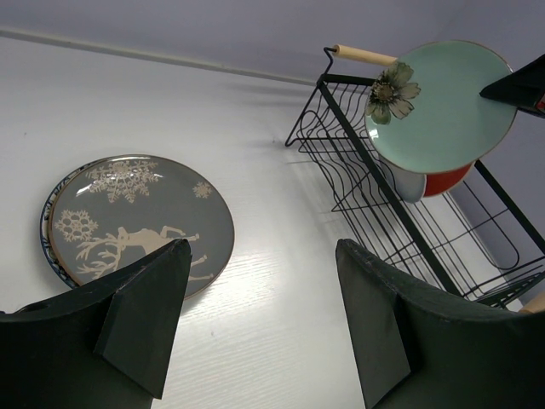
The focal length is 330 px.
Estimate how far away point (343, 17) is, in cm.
72.8
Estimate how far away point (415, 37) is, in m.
0.86
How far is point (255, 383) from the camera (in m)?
0.38
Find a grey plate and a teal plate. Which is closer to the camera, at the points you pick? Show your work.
Grey plate: at (136, 217), depth ~ 41.4 cm
Teal plate: at (443, 102), depth ~ 46.7 cm
Depths: 41.4 < 46.7
Closer to the camera: grey plate
